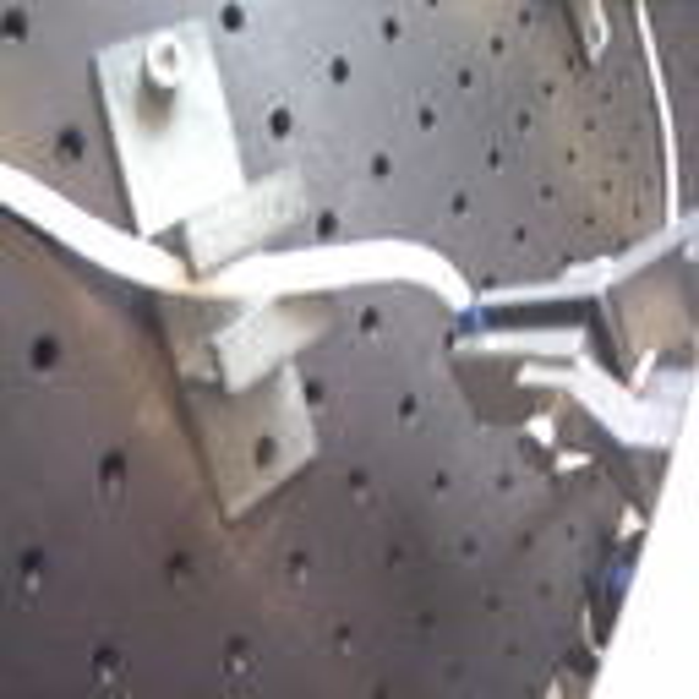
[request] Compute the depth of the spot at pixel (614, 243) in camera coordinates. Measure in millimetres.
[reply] Around 252 mm
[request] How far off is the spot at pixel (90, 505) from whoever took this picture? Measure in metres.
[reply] Around 0.112 m
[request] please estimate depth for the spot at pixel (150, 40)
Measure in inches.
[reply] Around 4.6 in
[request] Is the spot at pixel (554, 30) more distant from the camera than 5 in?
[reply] Yes
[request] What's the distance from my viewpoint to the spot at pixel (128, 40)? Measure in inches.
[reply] Around 4.4 in
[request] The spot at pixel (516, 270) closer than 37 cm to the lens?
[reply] Yes
